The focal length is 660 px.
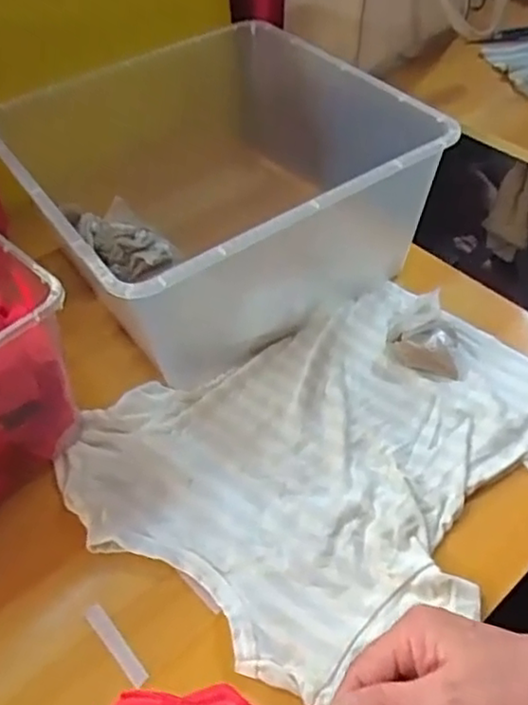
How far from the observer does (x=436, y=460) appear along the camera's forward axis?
1.533ft

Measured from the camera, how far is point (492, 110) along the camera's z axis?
2.292 feet

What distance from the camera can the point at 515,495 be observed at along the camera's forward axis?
0.45 metres

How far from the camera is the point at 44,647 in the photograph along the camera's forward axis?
0.41 meters

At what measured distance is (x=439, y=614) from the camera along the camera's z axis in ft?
1.10

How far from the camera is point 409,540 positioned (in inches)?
16.79

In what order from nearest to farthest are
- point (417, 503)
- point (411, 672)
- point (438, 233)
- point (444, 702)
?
point (444, 702)
point (411, 672)
point (417, 503)
point (438, 233)

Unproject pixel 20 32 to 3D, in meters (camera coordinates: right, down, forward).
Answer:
(-0.316, -0.416, 0.865)

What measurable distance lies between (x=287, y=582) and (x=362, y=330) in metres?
0.23

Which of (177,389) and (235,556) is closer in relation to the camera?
(235,556)

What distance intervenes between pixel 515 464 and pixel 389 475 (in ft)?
0.30

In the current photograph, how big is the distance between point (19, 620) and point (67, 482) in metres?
0.09

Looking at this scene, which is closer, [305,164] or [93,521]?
[93,521]

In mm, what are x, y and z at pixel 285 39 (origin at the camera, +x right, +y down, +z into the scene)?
(21, -303, 634)

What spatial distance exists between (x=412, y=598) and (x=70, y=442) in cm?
26.8

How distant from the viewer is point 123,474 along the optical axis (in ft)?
1.57

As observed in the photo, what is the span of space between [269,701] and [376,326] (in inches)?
12.22

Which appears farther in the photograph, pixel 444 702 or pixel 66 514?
pixel 66 514

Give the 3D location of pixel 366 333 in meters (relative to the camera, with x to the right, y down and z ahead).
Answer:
(0.089, -0.017, 0.564)

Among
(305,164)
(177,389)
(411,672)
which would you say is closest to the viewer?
(411,672)

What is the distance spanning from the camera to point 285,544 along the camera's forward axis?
43.3cm

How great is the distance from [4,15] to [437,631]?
0.88 m

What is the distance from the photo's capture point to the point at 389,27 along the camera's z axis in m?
0.76
